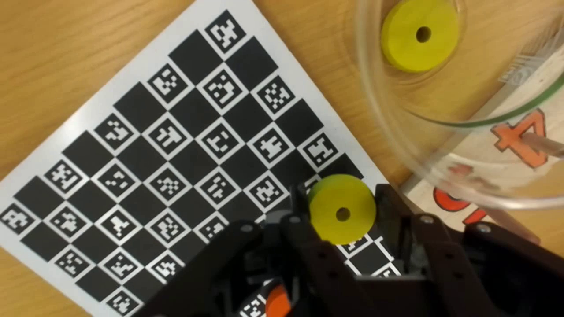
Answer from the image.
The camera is 18 centimetres above the table.
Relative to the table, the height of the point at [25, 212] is 2 centimetres.
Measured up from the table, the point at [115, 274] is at 2 centimetres.
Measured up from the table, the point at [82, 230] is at 2 centimetres.
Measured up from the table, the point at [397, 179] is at 0 centimetres.
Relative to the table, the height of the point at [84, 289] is 2 centimetres.
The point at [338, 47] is 0 centimetres above the table.
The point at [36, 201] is 2 centimetres above the table.
